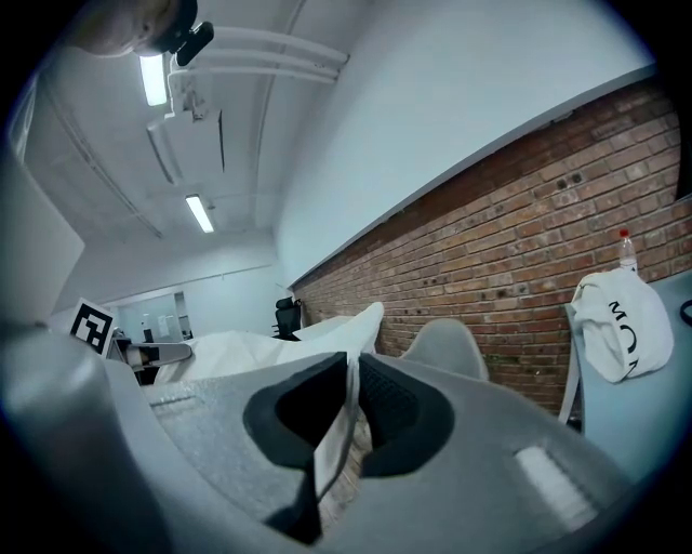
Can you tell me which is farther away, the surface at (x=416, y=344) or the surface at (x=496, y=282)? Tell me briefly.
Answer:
The surface at (x=416, y=344) is deeper.
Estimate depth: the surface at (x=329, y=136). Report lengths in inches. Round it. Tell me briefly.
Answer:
46 inches.
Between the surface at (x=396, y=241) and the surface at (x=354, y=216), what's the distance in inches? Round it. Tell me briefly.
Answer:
Straight line: 14 inches.
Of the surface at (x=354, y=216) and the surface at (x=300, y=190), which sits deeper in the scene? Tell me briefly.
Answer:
The surface at (x=300, y=190).
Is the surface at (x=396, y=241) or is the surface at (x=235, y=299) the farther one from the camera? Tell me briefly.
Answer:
The surface at (x=235, y=299).
